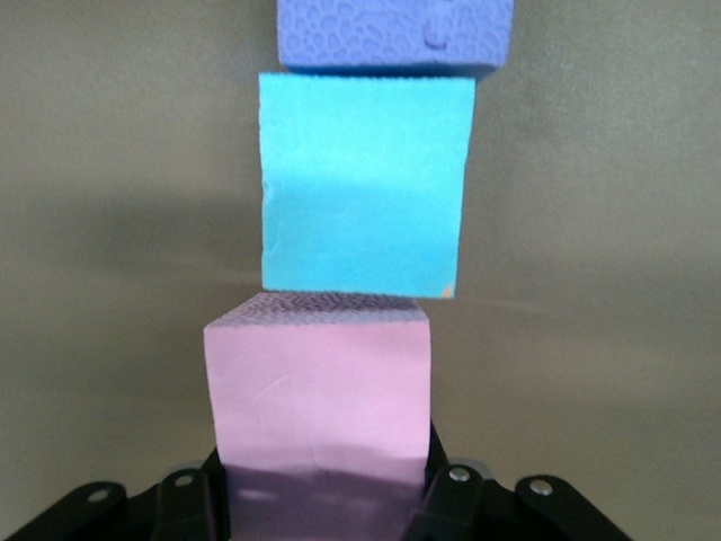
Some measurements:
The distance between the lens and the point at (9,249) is 0.198 m.
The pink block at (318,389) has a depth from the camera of 0.108 m.
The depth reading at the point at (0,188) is 0.191 m.
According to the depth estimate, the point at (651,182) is 0.171 m from the camera.
